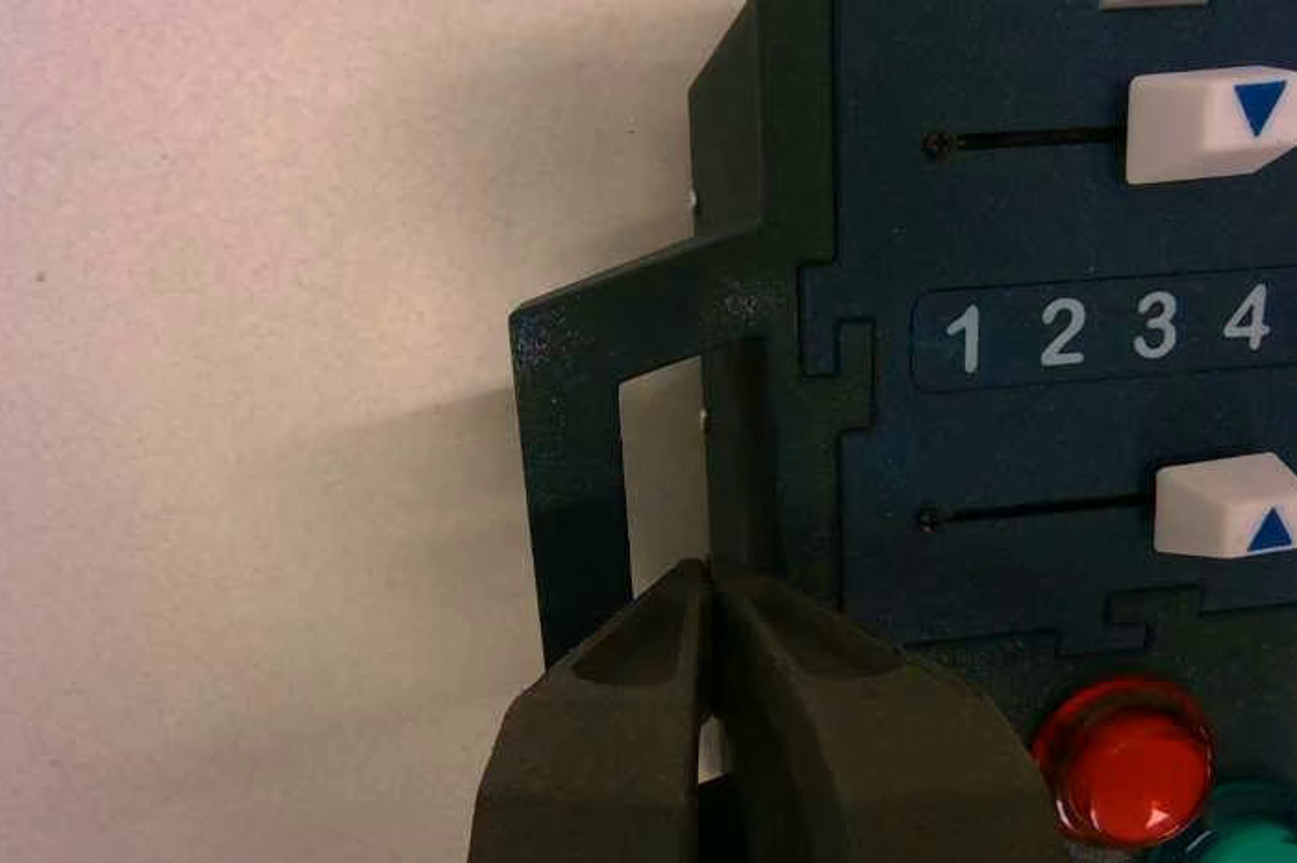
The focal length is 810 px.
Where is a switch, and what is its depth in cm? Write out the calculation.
Position in the image: (1218, 119)
Edge pixels: (1213, 69), (1223, 175)
Size in pixels = √((1223 - 1213)² + (175 - 69)²) = 106 px
Actual size ≈ 1.3 cm
Distance = focal length × actual size / size in pixels = 810 × 1.3 / 106 = 9.9 cm
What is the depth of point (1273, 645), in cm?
12.5
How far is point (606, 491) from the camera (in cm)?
11.1
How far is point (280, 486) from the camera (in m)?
0.18
